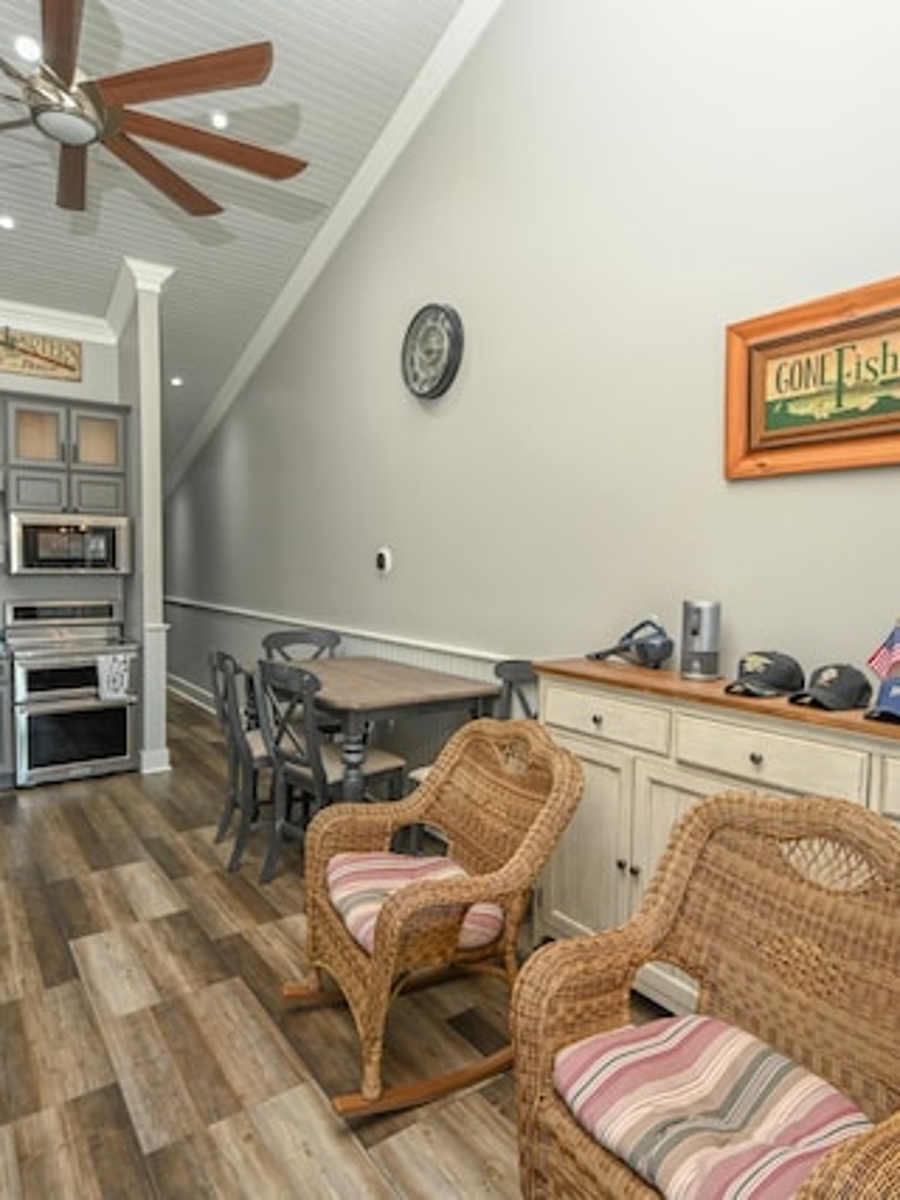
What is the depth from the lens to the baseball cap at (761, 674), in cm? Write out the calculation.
Edge pixels: (727, 685), (804, 684)
True size across the line of sight ~ 22.5 cm
Size in the image = sqrt((804 - 727)**2 + (685 - 684)**2) = 77 px
Focal length ~ 720 px
Depth = focal length * true size / size in the image = 720 * 22.5 / 77 = 210.4 cm
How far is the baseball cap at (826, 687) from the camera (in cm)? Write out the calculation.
Edge pixels: (791, 697), (871, 697)
True size across the line of sight ~ 21.2 cm
Size in the image = 871 - 791 = 80 px
Depth = focal length * true size / size in the image = 720 * 21.2 / 80 = 190.8 cm
